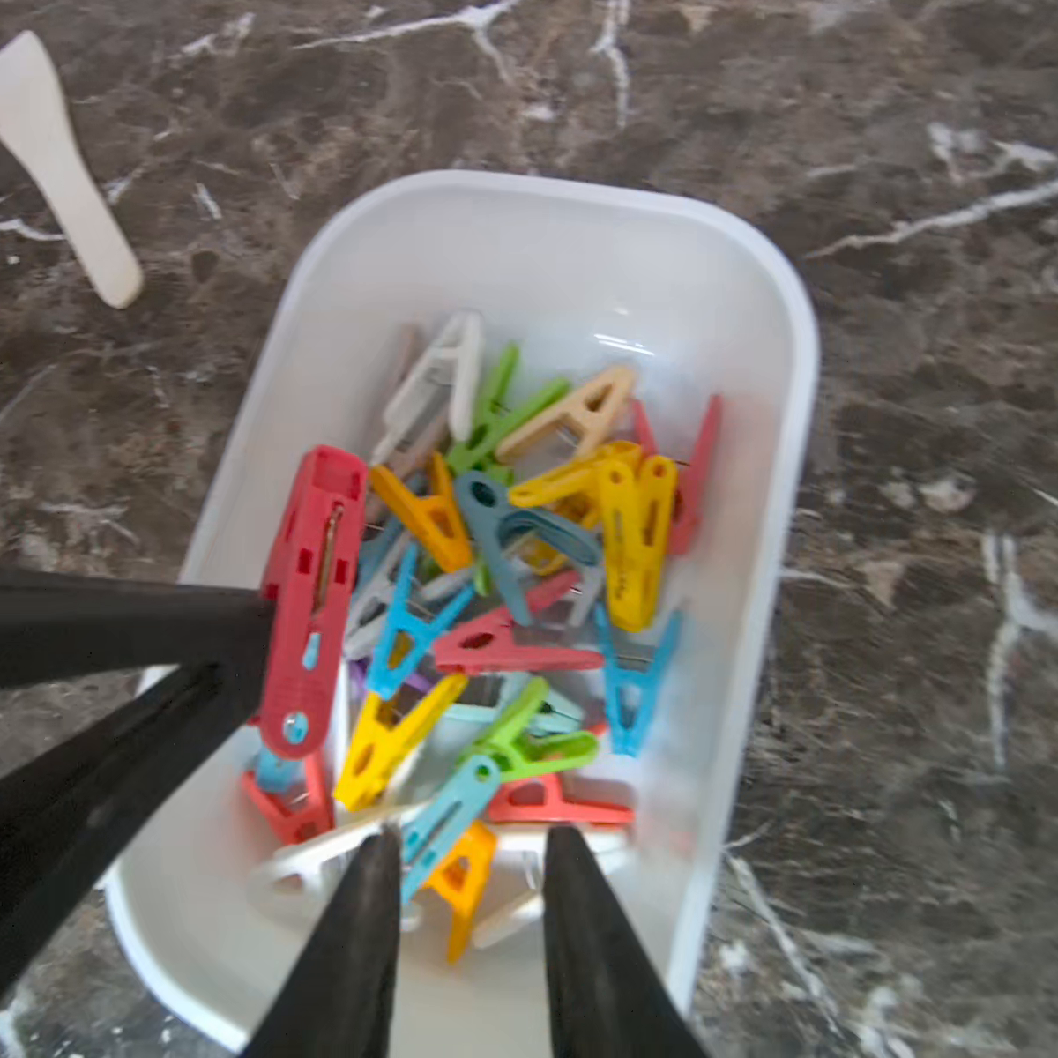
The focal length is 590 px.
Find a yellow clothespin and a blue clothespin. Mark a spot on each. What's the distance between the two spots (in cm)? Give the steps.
Yellow clothespin: at (386, 736), depth ≈ 19.8 cm
Blue clothespin: at (627, 681), depth ≈ 20.0 cm
Difference in the image plane ≈ 8.3 cm
Depth difference = 20.0 - 19.8 = 0.2 cm
Straight-line distance = sqrt(difference in the image plane^2 + depth difference^2) = sqrt(8.3^2 + 0.2^2) = 8.3 cm
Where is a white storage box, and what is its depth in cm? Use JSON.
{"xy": [598, 273], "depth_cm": 20.9}
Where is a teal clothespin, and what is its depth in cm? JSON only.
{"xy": [492, 516], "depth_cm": 20.0}
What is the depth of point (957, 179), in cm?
22.9
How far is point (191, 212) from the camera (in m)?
0.306
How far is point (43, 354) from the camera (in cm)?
30.5
